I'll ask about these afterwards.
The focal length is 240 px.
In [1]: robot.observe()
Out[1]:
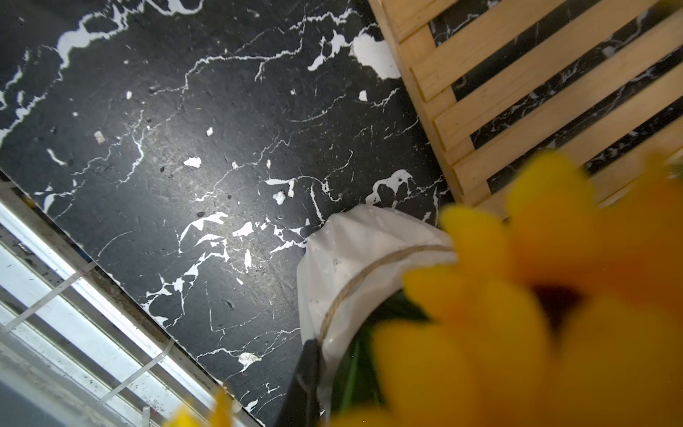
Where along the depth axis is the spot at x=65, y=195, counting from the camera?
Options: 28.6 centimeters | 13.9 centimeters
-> 13.9 centimeters
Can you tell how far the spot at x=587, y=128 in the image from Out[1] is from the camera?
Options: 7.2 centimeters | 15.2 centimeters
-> 15.2 centimeters
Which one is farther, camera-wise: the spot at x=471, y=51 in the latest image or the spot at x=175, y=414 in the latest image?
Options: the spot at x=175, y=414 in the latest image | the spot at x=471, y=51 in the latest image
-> the spot at x=175, y=414 in the latest image
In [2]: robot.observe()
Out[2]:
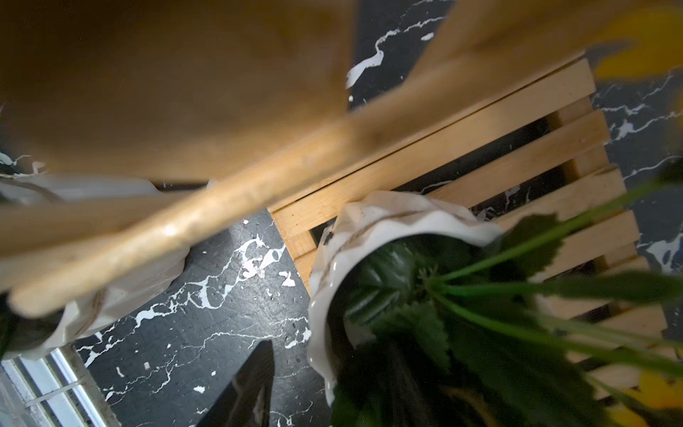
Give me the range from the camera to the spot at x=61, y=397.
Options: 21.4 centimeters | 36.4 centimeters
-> 21.4 centimeters
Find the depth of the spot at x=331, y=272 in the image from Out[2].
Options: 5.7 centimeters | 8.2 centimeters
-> 8.2 centimeters
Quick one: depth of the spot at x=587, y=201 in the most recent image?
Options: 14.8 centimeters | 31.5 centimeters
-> 14.8 centimeters
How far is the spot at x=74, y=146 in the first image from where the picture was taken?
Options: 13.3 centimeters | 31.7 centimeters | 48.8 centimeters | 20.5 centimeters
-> 13.3 centimeters
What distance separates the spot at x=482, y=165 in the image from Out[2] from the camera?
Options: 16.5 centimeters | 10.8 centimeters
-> 16.5 centimeters
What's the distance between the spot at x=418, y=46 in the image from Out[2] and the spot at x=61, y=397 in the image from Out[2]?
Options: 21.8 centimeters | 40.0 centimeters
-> 40.0 centimeters
